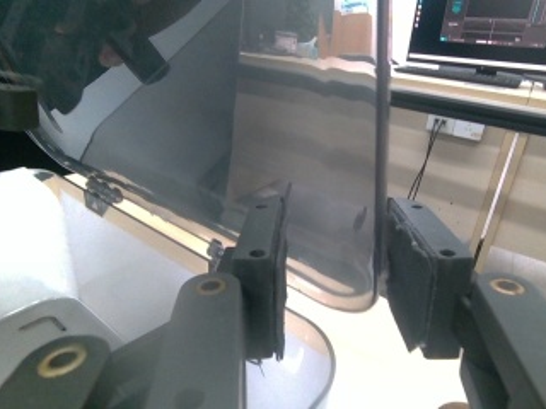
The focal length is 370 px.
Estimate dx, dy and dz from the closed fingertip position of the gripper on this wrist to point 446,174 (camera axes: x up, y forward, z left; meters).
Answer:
(0.106, 1.084, -0.562)

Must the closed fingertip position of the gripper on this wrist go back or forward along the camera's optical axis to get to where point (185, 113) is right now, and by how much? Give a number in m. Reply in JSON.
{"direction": "forward", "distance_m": 0.028}

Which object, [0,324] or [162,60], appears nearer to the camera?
[162,60]

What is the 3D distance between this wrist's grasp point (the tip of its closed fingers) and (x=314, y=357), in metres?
0.044

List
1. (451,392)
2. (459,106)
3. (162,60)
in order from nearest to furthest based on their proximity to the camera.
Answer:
(162,60) < (451,392) < (459,106)

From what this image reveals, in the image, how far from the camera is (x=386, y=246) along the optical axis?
87mm

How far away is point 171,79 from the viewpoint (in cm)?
13.6

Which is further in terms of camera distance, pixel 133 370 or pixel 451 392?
pixel 451 392

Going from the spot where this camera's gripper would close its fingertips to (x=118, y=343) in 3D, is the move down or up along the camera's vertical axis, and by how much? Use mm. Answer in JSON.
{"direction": "down", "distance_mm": 81}

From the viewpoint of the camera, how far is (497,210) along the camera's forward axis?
1148 millimetres

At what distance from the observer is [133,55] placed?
0.149 meters

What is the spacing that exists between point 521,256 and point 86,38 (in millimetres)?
1360

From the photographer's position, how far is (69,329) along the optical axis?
0.819 ft

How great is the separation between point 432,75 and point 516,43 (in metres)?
0.305

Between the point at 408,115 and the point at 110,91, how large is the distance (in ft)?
3.869

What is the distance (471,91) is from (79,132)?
1.085 m

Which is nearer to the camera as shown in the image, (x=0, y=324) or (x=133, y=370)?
(x=133, y=370)

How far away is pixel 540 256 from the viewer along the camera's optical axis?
3.683 feet

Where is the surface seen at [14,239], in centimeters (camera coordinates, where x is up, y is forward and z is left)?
(-2.2, 24.7, 16.2)

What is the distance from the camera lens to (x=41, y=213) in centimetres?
25.1

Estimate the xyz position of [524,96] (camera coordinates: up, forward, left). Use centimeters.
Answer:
(31.0, 99.6, -71.8)

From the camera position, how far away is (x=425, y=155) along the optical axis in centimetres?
120.9

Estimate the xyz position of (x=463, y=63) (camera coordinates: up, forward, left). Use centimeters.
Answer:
(54.5, 137.1, -73.6)

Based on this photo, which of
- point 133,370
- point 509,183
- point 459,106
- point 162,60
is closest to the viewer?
point 133,370

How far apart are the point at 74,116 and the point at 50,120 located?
0.026 meters

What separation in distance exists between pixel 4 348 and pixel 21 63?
168 mm

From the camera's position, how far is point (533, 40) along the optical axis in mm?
1200
